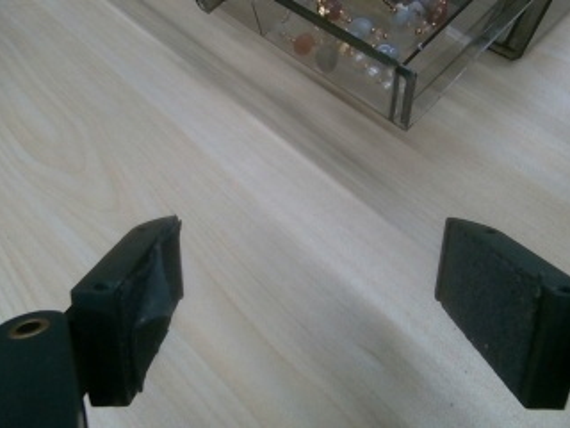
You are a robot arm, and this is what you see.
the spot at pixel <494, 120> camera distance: 17.3 cm
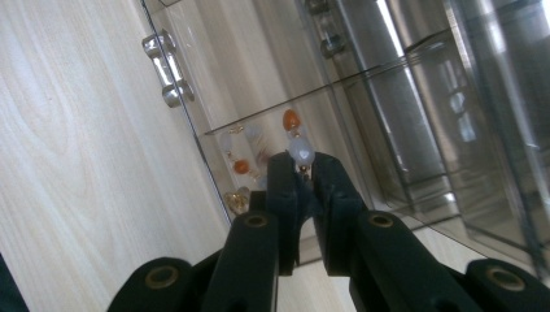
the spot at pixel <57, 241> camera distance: 18.2 cm
